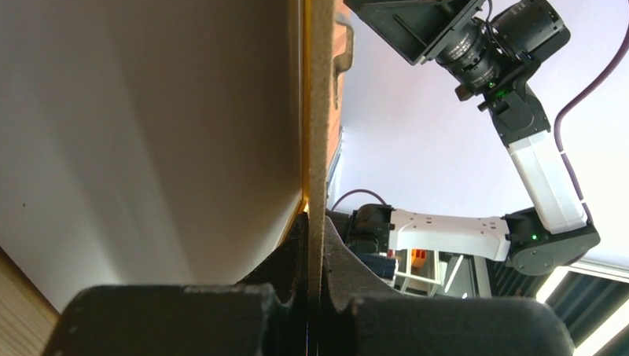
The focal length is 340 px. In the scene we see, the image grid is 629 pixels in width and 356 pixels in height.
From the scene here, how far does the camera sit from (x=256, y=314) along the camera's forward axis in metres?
0.032

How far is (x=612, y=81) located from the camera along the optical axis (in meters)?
0.642

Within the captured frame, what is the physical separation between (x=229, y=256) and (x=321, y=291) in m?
0.216

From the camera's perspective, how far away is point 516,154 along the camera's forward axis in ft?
1.481

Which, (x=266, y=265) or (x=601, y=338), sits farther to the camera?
(x=601, y=338)

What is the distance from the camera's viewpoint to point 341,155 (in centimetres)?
92.6

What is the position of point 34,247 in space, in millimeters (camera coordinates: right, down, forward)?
(-94, 24, 114)

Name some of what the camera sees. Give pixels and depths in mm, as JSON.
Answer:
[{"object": "pale sheet", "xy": [134, 130], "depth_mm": 152}]

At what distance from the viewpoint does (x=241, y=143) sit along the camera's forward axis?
263 mm

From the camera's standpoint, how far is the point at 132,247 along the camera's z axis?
0.531 feet

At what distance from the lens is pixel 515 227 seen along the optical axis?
0.539m

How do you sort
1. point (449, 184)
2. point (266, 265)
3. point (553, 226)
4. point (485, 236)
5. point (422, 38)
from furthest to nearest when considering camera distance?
point (449, 184), point (485, 236), point (553, 226), point (422, 38), point (266, 265)

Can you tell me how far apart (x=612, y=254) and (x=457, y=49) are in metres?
0.853

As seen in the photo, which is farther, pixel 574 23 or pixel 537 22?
pixel 574 23

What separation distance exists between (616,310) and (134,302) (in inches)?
130.33

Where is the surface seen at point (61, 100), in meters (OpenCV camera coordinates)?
(-0.086, -0.027, 0.116)

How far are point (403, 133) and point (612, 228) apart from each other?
567 millimetres

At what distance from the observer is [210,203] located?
0.228 meters
